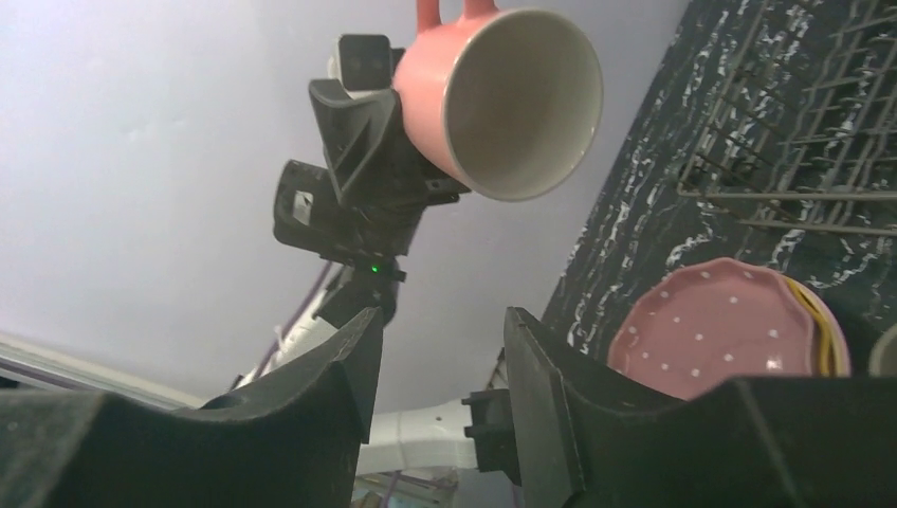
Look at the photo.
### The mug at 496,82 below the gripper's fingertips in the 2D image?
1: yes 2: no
2

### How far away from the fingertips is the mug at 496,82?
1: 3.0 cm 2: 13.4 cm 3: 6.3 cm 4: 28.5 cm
2

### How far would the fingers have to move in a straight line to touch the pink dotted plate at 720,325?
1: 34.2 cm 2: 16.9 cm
1

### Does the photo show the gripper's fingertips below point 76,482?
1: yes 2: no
2

